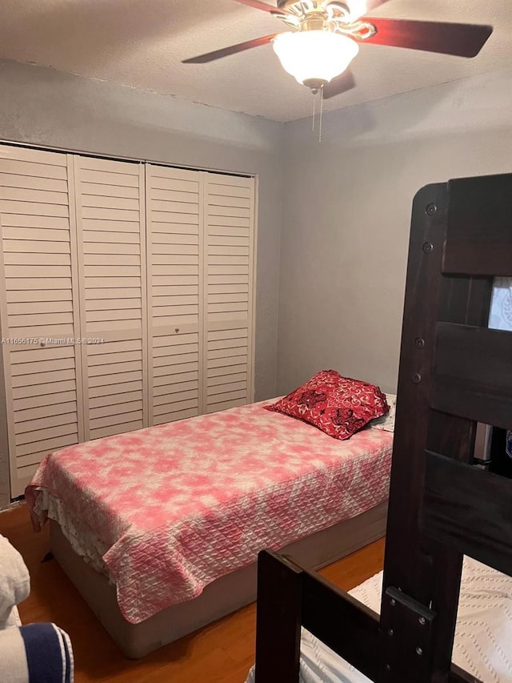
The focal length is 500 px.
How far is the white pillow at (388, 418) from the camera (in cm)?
290.0
